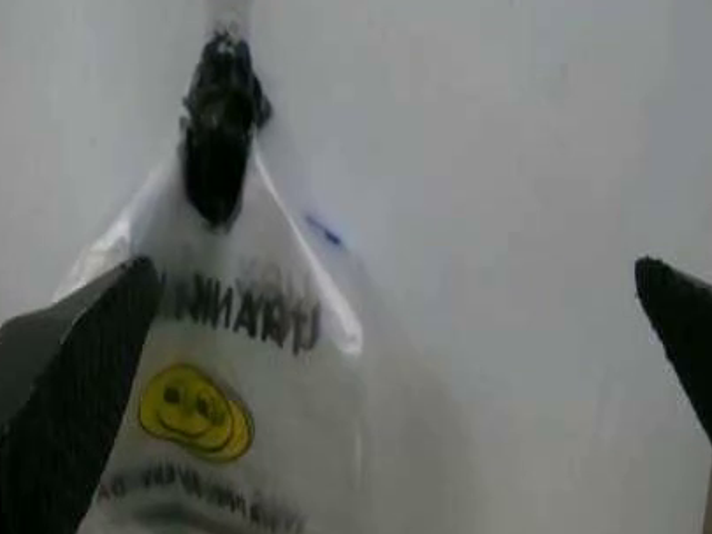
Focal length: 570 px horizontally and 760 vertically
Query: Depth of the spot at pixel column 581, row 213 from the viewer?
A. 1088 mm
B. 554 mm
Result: B. 554 mm
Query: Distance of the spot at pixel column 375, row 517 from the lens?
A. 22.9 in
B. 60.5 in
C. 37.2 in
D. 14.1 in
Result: A. 22.9 in
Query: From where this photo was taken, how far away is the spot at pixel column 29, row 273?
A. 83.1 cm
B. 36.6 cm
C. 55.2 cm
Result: C. 55.2 cm
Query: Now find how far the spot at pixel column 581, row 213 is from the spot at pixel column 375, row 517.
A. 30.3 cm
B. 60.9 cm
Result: A. 30.3 cm
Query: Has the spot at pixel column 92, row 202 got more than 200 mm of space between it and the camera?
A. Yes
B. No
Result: A. Yes
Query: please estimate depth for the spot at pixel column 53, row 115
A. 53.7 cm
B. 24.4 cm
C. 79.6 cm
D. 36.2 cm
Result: A. 53.7 cm
